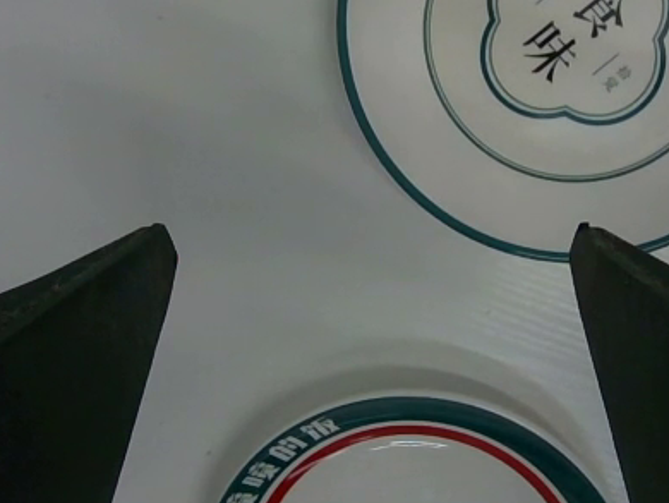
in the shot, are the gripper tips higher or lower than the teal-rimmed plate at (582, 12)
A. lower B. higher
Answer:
A.
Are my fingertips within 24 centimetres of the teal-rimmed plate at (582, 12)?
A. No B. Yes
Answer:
B.
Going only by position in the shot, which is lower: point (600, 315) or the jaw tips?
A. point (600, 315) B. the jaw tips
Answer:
A.
